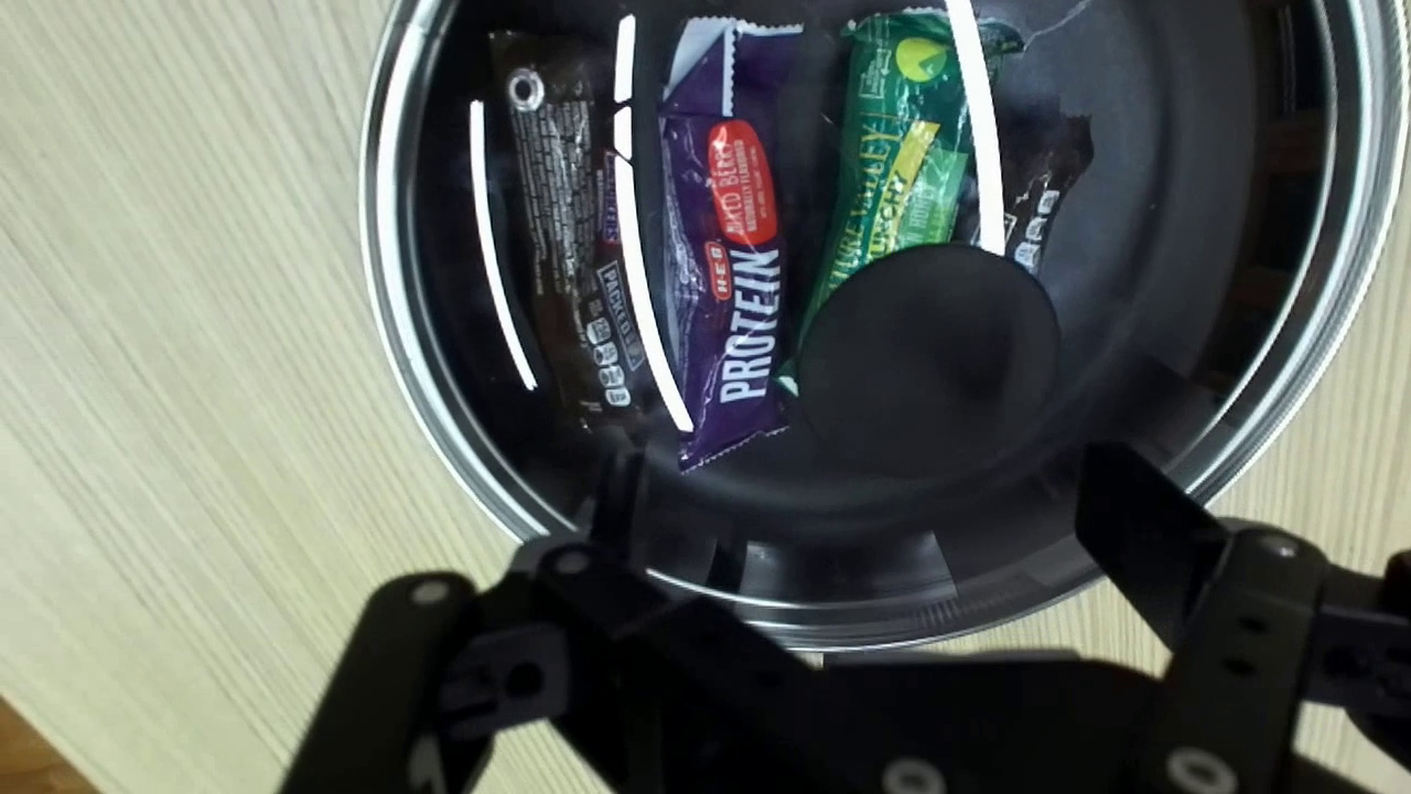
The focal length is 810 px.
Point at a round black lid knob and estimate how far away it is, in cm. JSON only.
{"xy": [932, 354], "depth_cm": 18.2}
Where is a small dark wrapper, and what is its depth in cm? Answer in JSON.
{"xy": [1042, 200], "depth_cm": 27.4}
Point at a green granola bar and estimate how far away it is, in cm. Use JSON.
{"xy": [897, 156], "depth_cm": 24.0}
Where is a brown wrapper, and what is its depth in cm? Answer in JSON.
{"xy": [561, 222], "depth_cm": 25.2}
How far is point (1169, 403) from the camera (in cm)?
28.4
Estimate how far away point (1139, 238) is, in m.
0.283
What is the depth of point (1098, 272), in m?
0.289
